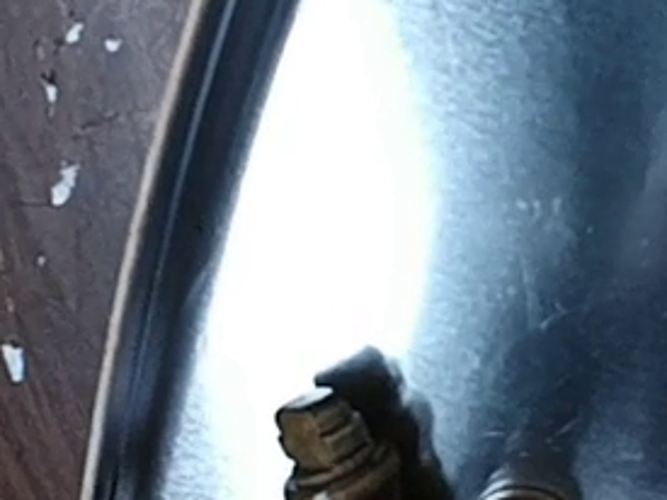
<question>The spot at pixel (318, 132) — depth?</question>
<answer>around 10.7 cm</answer>
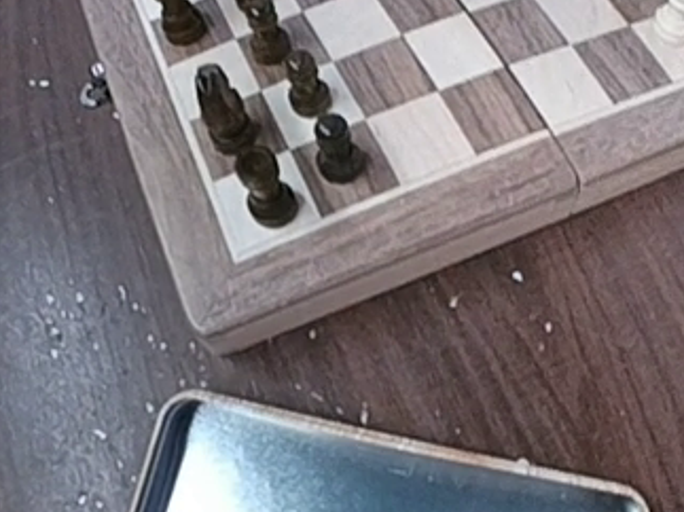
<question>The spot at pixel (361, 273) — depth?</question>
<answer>around 23.8 cm</answer>
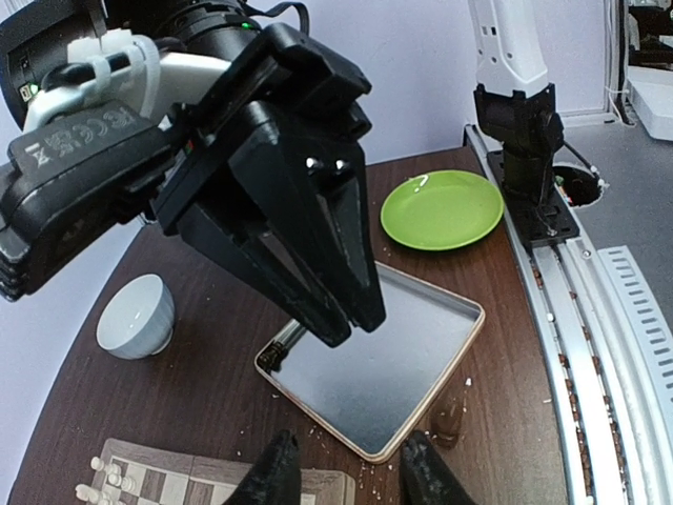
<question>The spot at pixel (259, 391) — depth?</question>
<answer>around 33.0 cm</answer>
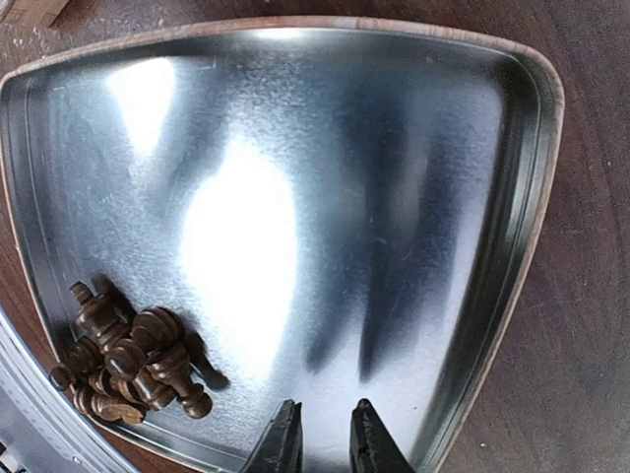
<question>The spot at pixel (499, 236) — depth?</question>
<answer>around 7.7 cm</answer>
